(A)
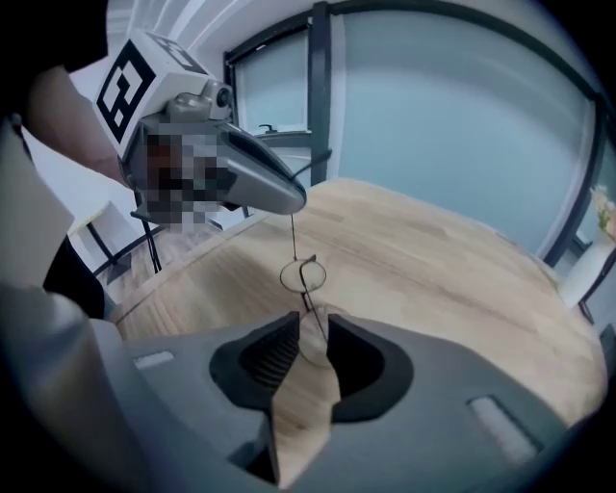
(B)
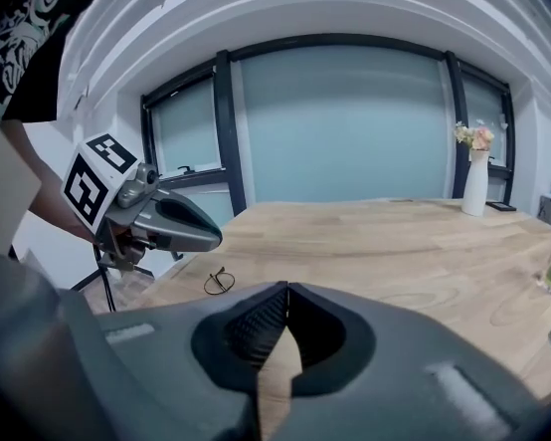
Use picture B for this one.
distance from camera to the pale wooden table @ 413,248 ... 25.5 cm.
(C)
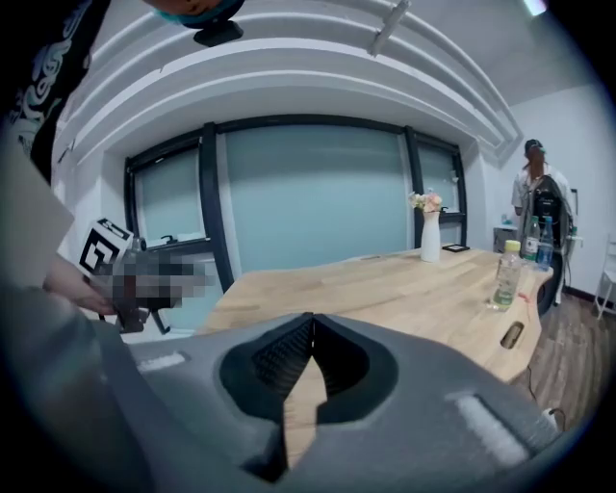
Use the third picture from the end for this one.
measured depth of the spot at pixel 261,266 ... 18.8 cm.
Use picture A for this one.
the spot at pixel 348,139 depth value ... 77.4 cm.
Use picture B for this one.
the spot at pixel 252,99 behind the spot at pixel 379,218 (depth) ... 45.9 cm.
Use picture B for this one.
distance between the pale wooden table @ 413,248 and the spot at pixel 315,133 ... 88.9 cm.
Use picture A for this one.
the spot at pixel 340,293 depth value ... 16.3 cm.
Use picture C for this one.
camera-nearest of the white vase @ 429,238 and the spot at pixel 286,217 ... The white vase @ 429,238.
